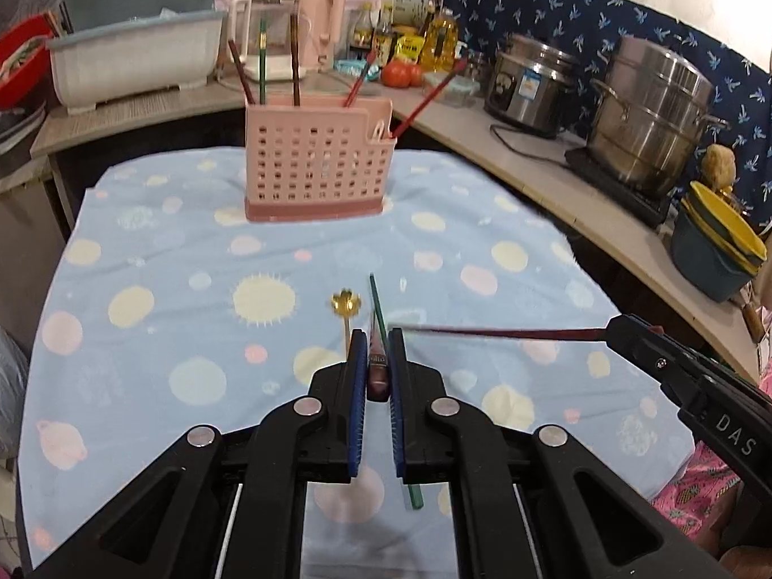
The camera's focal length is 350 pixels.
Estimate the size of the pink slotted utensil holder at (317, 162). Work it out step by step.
True size ≈ 16.0 cm
Opposite edges: (320, 219), (321, 94)
Apparent size = √((321 - 320)² + (219 - 94)²) = 125 px
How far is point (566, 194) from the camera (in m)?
0.597
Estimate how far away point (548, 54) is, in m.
0.731
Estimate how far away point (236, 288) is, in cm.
32.3
